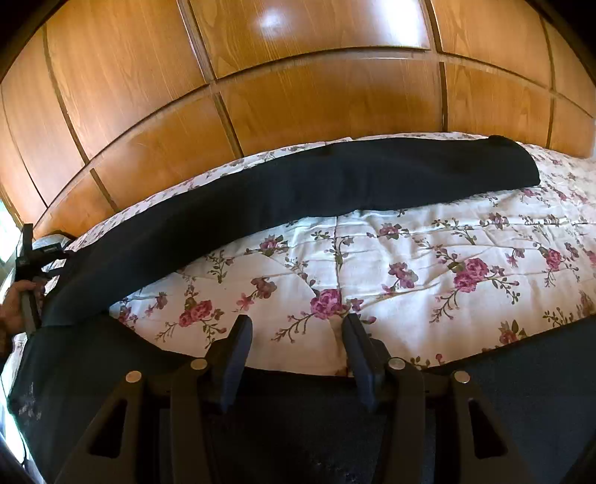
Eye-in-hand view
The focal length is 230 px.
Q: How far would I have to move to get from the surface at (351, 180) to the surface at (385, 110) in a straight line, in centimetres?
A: The 3D distance between the surface at (351, 180) and the surface at (385, 110) comes to 27.1 centimetres.
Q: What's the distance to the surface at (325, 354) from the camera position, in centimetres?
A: In this image, the depth of the surface at (325, 354) is roughly 11.1 centimetres.
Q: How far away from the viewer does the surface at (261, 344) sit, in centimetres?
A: The surface at (261, 344) sits 12.4 centimetres from the camera.
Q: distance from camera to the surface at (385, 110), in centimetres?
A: The surface at (385, 110) is at a depth of 31.2 centimetres.
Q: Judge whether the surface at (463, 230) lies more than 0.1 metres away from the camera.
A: yep
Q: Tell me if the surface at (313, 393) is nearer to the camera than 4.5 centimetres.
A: nope
